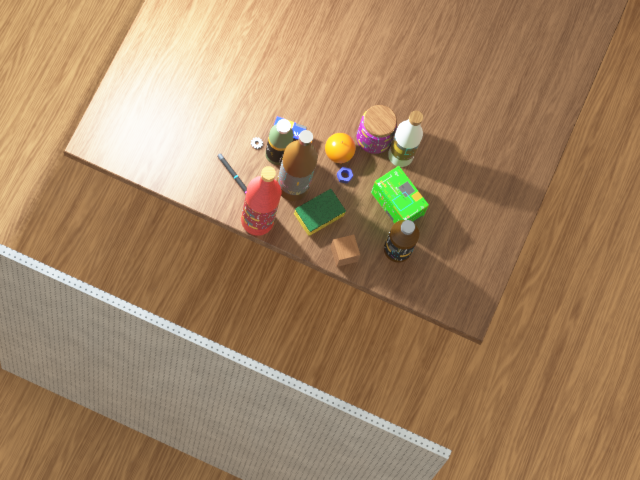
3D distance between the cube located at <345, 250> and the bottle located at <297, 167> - 0.24 metres
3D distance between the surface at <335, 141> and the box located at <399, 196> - 0.20 metres
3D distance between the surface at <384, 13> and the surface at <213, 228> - 0.85 metres
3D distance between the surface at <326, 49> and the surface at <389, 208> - 0.44 metres
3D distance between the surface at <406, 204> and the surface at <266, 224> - 0.32 metres
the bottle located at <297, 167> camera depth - 4.16 metres
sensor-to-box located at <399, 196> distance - 4.30 metres
